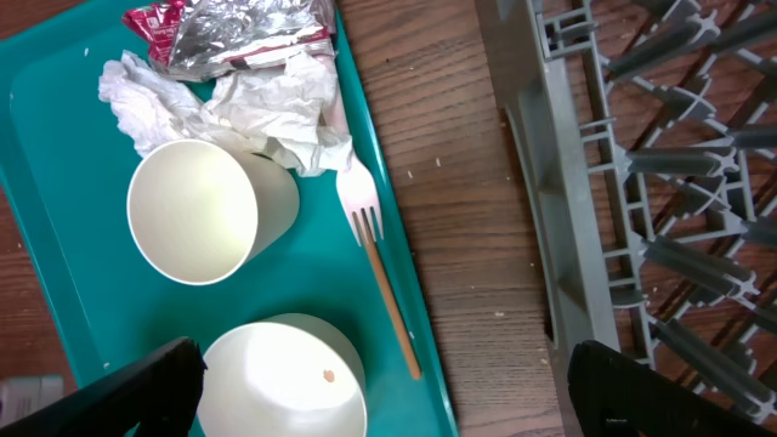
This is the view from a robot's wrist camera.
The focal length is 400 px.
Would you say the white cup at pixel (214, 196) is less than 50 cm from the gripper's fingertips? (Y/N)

Y

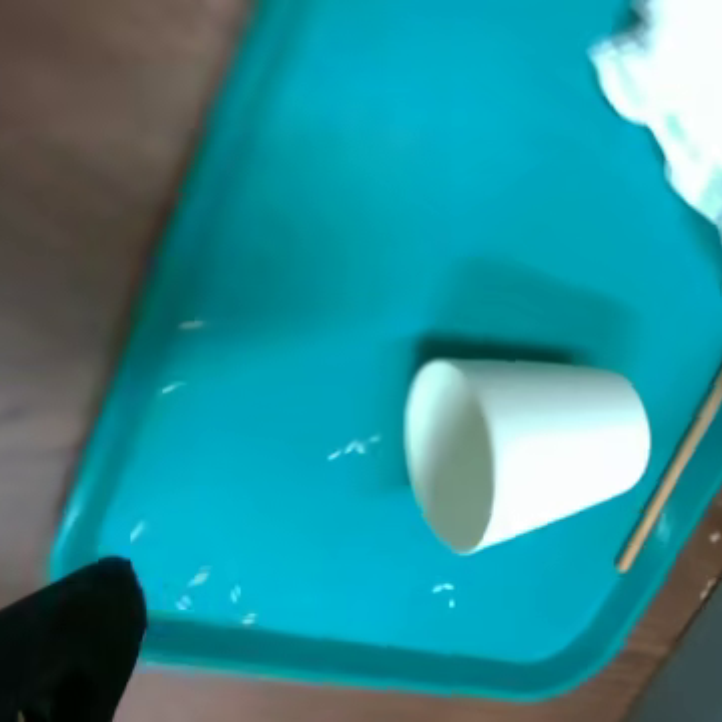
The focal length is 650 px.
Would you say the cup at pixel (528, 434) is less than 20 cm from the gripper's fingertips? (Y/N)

Y

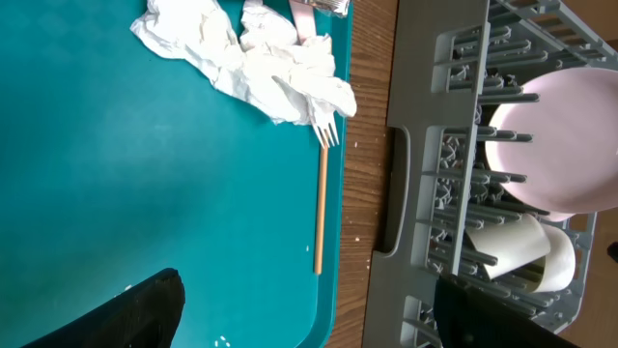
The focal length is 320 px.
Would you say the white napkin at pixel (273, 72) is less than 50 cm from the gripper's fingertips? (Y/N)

Y

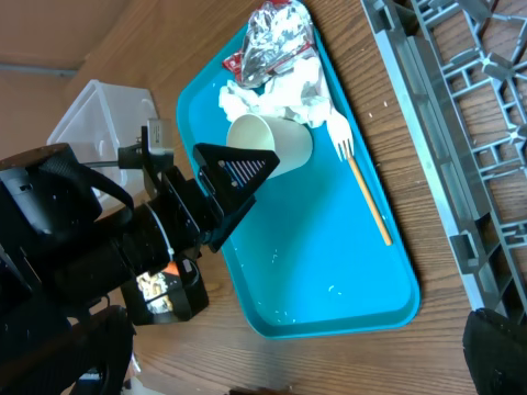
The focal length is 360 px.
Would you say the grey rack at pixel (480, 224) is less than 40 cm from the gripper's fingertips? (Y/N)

Y

